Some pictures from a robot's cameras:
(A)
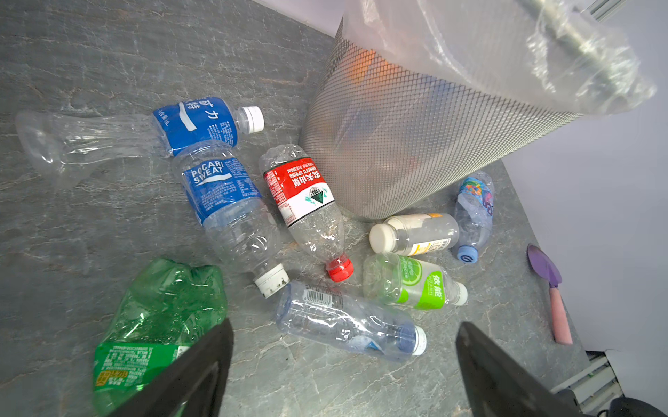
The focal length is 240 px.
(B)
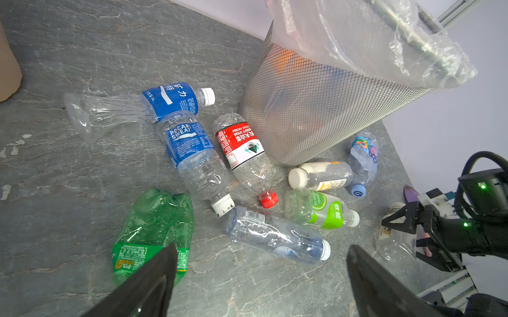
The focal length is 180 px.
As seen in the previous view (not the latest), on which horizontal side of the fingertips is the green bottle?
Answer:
left
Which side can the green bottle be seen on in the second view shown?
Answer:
left
